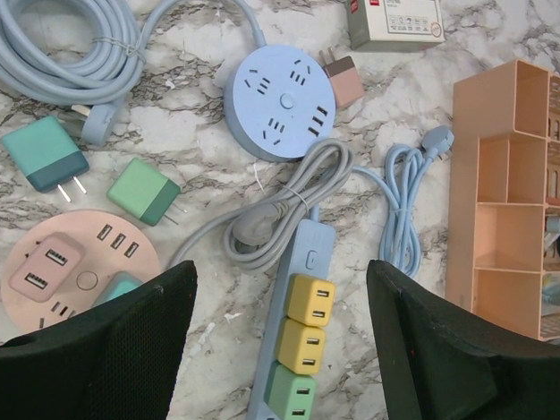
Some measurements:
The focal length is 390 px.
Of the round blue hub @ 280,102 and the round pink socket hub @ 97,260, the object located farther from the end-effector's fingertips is the round blue hub.
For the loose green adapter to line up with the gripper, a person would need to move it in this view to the right.
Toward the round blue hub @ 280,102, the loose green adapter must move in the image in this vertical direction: up.
